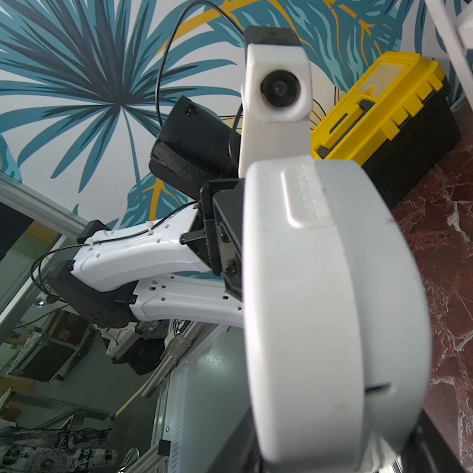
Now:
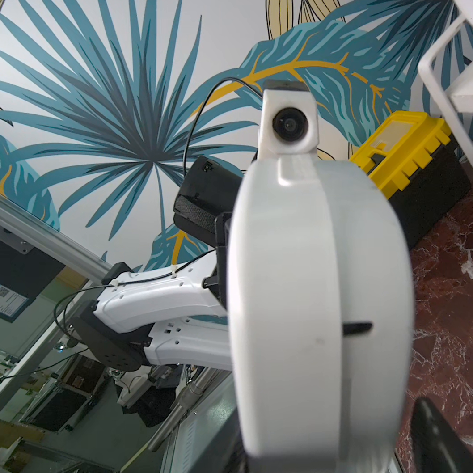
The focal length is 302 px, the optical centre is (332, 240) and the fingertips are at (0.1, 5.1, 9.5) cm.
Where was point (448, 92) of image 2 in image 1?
[455, 24]
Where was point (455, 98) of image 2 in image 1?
[463, 31]
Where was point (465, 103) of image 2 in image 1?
out of view
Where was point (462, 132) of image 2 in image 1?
[466, 71]
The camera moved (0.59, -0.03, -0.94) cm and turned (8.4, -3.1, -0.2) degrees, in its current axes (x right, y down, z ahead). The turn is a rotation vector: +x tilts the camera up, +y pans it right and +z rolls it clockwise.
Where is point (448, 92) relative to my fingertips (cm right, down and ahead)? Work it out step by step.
In image 1: (455, 24)
Lens distortion: small, but non-square pixels can throw off triangulation
Estimated depth ≈ 18.1 cm
Right of the camera ≈ 7.0 cm
Down from the camera ≈ -8.3 cm
From the fingertips = (right, down, depth) − fingertips = (7.0, -8.3, 18.1) − (0.1, 5.1, 9.5) = (6.9, -13.4, 8.6) cm
Between the fingers? no
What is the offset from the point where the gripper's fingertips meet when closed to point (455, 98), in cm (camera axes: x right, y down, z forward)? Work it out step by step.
In image 1: (463, 31)
Lens distortion: small, but non-square pixels can throw off triangulation
Estimated depth ≈ 17.5 cm
Right of the camera ≈ 7.2 cm
Down from the camera ≈ -7.7 cm
From the fingertips = (right, down, depth) − fingertips = (7.2, -7.7, 17.5) − (0.1, 5.1, 9.5) = (7.1, -12.8, 8.0) cm
Between the fingers? no
